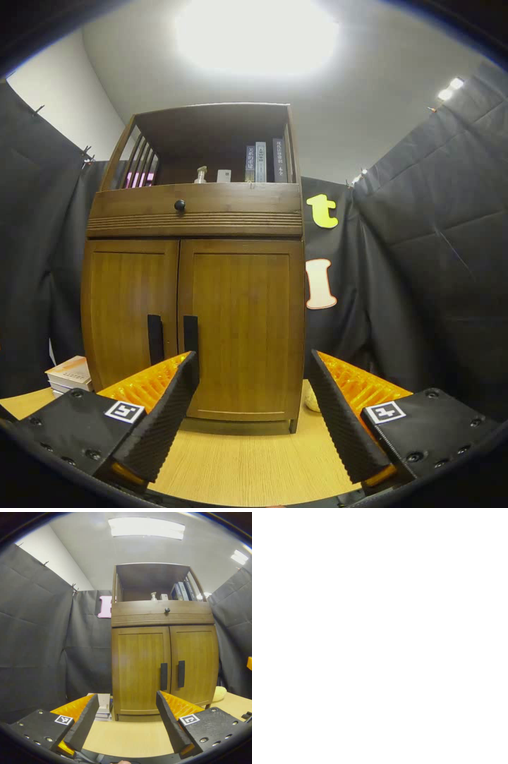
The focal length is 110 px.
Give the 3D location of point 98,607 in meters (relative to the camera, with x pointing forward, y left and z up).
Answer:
(1.378, 0.356, 0.447)

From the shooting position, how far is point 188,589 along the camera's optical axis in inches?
26.20

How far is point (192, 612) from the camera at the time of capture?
480 millimetres

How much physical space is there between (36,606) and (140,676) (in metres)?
1.20

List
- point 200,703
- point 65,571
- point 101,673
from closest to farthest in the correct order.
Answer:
point 200,703
point 101,673
point 65,571

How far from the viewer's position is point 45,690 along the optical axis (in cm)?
75.5

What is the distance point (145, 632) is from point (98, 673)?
0.86 m

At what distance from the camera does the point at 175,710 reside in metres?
0.09

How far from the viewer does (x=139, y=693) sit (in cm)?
47.4

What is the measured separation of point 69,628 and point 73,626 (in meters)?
0.07

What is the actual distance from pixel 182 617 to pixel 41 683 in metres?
1.25

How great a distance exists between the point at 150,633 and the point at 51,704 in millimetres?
1183

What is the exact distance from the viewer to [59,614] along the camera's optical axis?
1.16 m

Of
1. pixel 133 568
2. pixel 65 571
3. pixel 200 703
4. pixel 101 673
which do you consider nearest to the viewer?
pixel 200 703

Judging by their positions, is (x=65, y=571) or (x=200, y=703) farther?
(x=65, y=571)

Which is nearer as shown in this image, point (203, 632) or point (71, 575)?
point (203, 632)

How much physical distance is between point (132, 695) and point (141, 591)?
3.190 ft

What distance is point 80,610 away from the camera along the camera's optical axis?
4.350 ft

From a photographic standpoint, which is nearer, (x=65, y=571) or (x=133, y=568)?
(x=133, y=568)

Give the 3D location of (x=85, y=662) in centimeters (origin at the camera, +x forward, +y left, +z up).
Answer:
(113.7, 44.0, -29.5)

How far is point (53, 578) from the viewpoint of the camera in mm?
1070

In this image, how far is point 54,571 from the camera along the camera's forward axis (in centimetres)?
116.3

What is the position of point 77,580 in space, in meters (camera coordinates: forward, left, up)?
(1.763, 0.929, 1.260)
